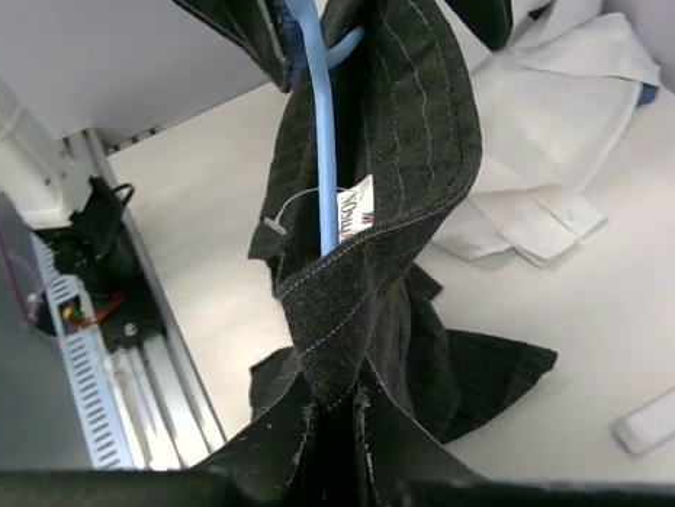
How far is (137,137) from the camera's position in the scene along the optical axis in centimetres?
89.3

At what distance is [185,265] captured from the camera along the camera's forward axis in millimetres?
705

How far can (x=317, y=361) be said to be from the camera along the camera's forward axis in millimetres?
110

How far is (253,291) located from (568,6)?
21.90 inches

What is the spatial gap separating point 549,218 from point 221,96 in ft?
1.871

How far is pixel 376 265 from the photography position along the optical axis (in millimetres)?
117

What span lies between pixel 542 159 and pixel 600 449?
1.166 feet

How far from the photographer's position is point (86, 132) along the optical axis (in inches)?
34.55

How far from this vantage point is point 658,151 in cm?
69.9

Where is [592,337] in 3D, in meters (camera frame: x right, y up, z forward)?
(0.261, -0.086, 0.569)

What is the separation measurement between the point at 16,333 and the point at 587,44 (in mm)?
831

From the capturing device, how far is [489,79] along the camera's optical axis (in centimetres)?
73.9

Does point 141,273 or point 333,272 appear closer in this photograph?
point 333,272

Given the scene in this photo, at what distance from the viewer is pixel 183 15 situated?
2.730 feet

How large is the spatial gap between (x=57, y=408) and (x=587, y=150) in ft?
2.258

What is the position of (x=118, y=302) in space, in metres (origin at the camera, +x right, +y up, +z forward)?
(-0.256, -0.058, 0.669)

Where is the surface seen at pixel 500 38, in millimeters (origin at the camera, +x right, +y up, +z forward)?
(65, 85, 228)

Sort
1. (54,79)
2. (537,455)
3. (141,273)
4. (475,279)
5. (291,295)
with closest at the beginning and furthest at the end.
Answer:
(291,295)
(537,455)
(475,279)
(141,273)
(54,79)

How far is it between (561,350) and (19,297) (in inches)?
25.17

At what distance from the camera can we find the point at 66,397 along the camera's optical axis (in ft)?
2.027

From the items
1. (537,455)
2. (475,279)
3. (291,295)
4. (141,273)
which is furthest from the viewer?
(141,273)

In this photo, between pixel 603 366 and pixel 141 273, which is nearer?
pixel 603 366

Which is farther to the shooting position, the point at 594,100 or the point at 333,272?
the point at 594,100
